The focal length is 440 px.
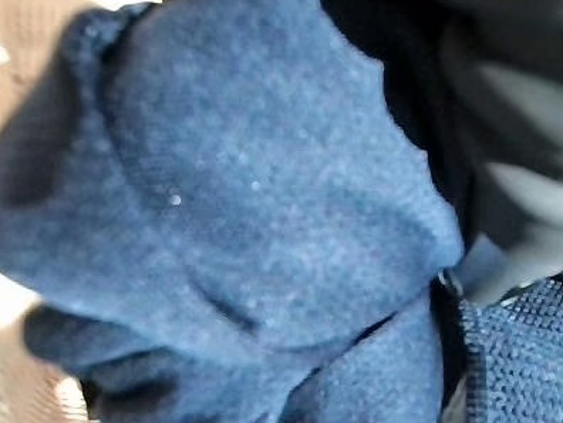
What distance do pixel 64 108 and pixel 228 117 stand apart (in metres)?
0.023

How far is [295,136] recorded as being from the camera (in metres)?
0.065

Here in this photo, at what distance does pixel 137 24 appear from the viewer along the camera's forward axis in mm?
71

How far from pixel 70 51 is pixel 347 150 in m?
0.041

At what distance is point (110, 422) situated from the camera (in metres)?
0.073

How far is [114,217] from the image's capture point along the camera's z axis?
66 millimetres

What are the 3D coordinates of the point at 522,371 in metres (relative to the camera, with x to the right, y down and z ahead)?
(0.042, 0.028, 0.071)

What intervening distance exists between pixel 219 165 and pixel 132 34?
0.022 metres

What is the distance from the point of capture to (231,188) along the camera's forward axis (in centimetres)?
6.5

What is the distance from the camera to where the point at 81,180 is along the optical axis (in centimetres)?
6.6

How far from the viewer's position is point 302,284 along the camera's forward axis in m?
0.063

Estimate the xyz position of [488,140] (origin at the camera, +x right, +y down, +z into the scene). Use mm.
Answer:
(30, -10, 64)

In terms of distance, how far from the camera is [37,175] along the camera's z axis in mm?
69

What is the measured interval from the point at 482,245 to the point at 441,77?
26 millimetres

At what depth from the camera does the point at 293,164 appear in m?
0.065

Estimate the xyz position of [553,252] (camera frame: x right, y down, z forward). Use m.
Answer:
(0.044, 0.006, 0.067)
